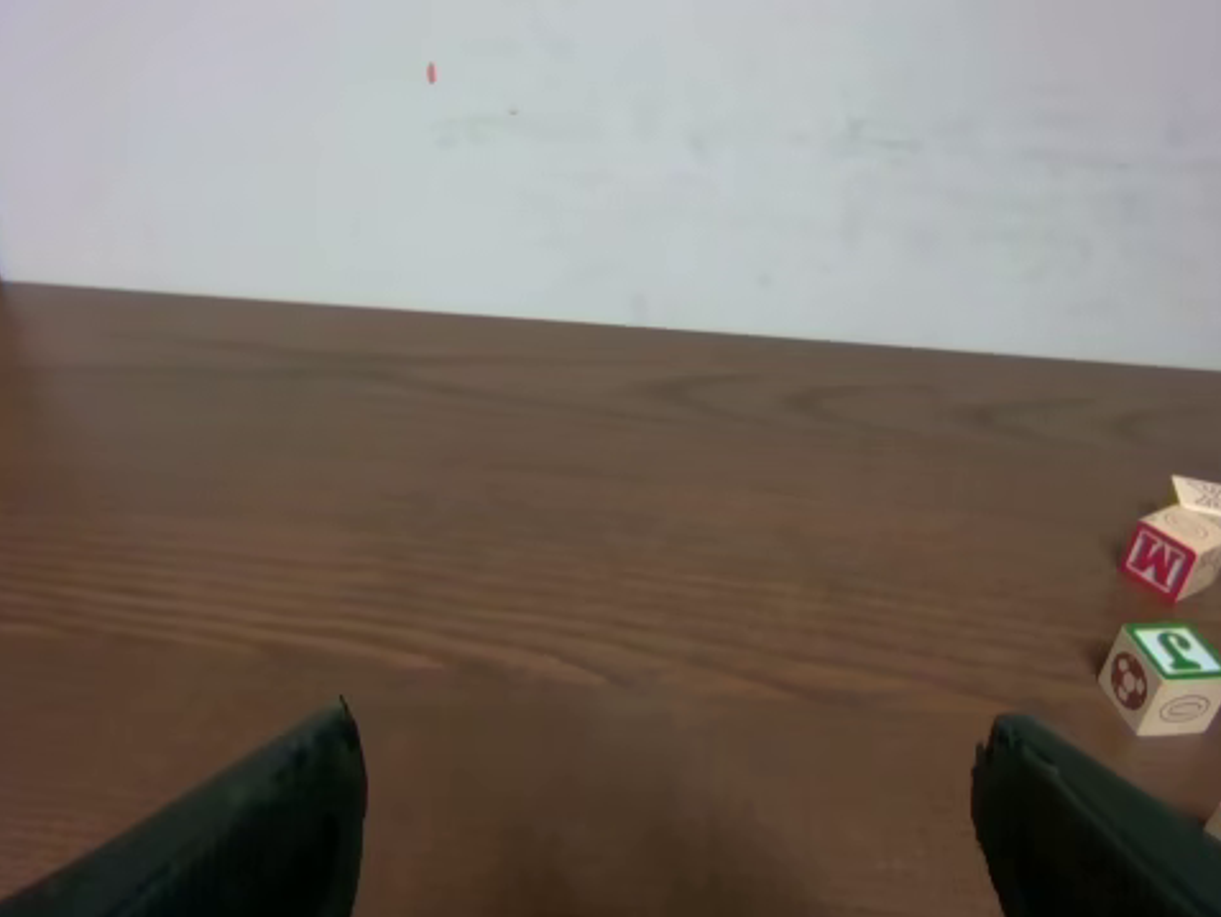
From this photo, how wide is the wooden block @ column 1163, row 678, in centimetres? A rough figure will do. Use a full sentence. The physical width of the wooden block @ column 1163, row 678 comes out to 4 cm.
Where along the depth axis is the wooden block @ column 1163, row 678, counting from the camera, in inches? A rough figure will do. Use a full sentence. The wooden block @ column 1163, row 678 lies at roughly 12 in from the camera.
